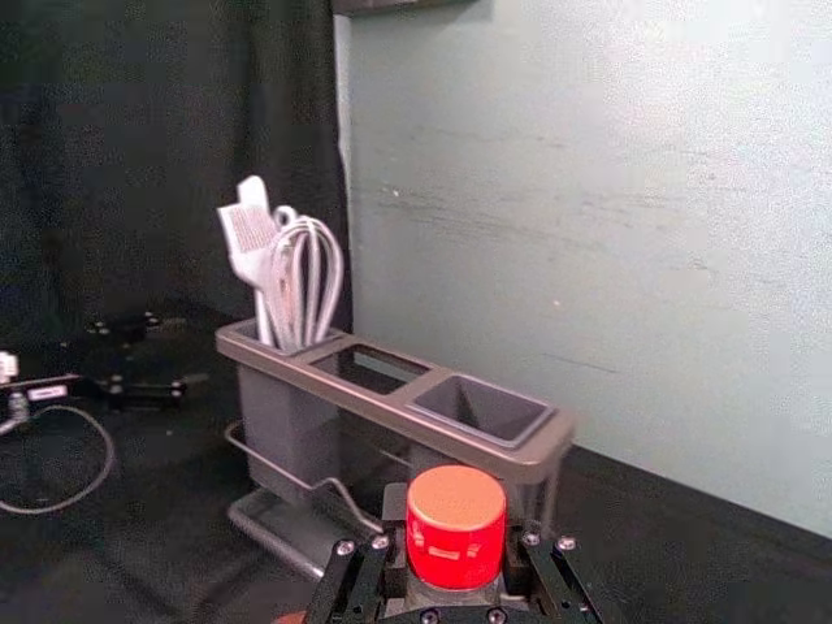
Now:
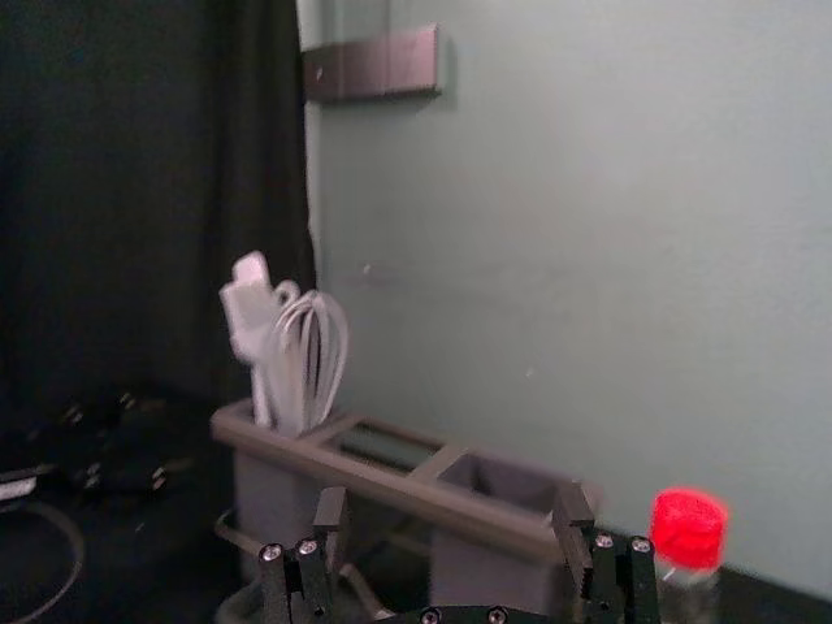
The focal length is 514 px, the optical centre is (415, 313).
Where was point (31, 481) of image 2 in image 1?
[62, 387]
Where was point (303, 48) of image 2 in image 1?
out of view
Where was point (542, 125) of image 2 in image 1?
[583, 36]
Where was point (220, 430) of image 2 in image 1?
[225, 345]
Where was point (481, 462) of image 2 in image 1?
[467, 384]
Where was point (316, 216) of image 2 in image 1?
[346, 137]
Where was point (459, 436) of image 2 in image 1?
[483, 363]
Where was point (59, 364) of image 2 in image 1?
[99, 280]
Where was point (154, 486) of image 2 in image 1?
[173, 395]
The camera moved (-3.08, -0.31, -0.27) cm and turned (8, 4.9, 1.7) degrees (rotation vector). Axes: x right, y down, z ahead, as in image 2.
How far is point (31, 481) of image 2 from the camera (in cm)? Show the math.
In image 1: (62, 387)
Lens distortion: small
Corrected for the turn = (62, 387) rotated by (-8, -4.9, -1.7) degrees = (-17, 482)
Parallax in x = -17 - 31 = -48 px
Pixels from centre = -17 - 415 = -432 px
Depth = (focal length * move right - pixels from centre * move ahead) / parallax = (514 * (-3.08) - (-432) * (-0.27)) / (-48) = (-1583.12 - 116.64) / (-48) = -1699.76 / (-48) = 35.4 cm
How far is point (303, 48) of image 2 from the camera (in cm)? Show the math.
In image 1: out of view, so can't triangulate
Depth by eye: about 88.4 cm
